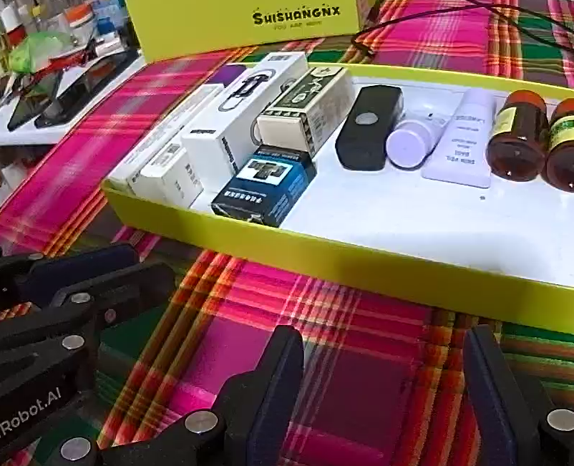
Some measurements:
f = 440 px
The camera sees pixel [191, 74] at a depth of 439 mm.
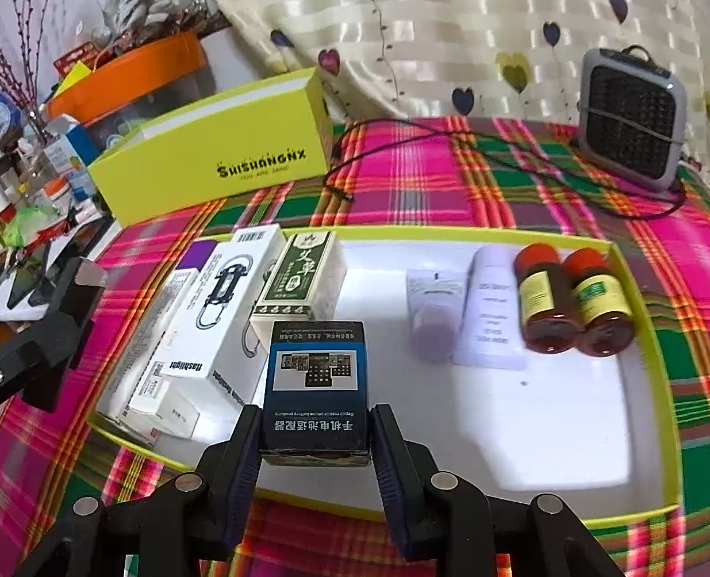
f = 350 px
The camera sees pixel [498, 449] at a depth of 137 mm.
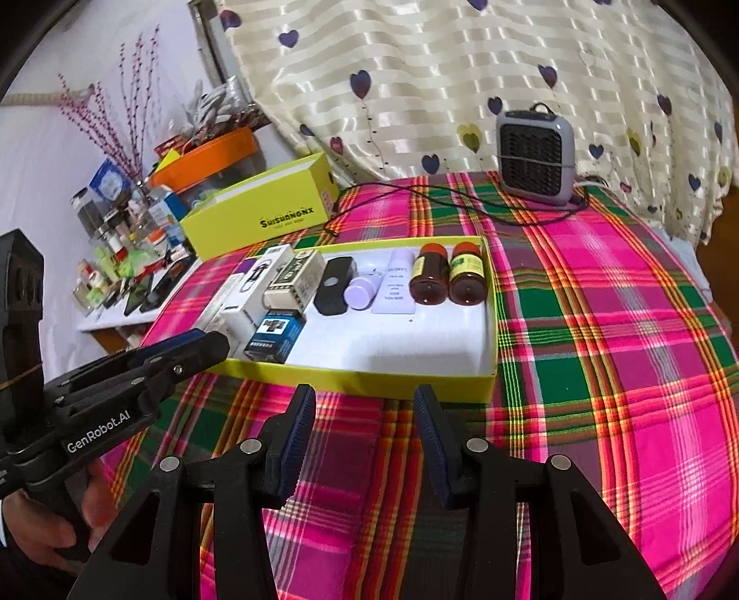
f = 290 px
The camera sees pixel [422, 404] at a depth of 106 mm.
